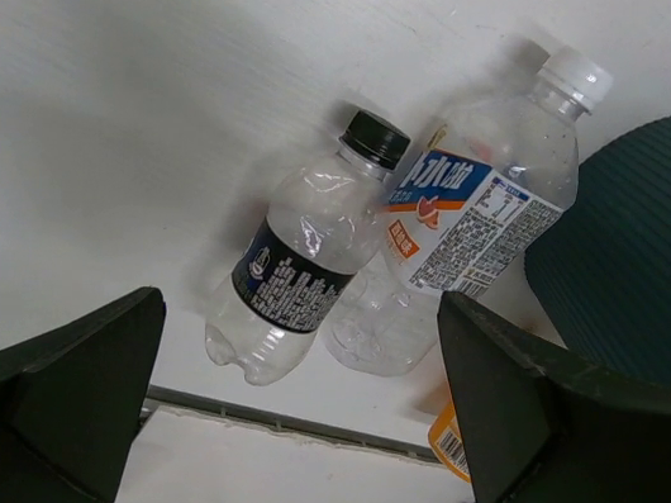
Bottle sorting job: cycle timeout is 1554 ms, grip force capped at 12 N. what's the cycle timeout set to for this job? 1554 ms
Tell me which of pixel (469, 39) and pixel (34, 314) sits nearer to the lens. Pixel (469, 39).
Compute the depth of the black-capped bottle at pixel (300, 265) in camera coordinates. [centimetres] 23.7 cm.
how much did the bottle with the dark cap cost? Can't tell its price from the photo.
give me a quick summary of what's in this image Two clear plastic bottles lie side by side between dark gripper fingers, with a dark ribbed object and part of an orange item on the right.
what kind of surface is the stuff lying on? a plain white surface
